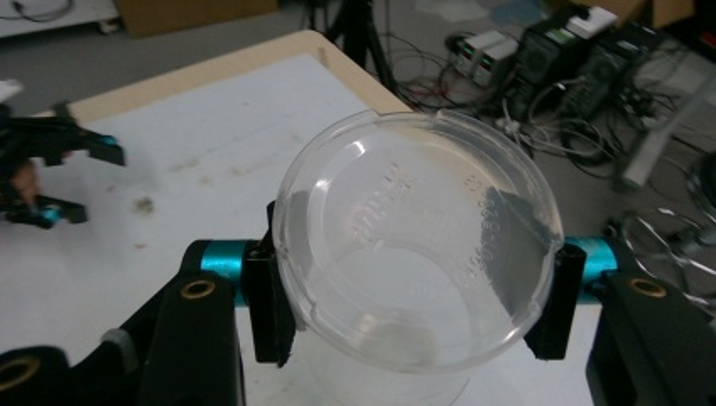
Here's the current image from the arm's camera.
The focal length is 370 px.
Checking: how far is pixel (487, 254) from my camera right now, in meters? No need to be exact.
About 0.09 meters from the camera.
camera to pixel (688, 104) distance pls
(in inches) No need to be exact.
Roughly 53 inches from the viewpoint.
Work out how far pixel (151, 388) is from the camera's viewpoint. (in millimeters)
Depth: 50 millimeters.
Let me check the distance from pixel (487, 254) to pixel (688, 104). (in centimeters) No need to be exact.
176 centimeters or so.
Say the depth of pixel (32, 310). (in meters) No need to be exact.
It's about 0.35 meters away.
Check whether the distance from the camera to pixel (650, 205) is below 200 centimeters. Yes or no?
yes
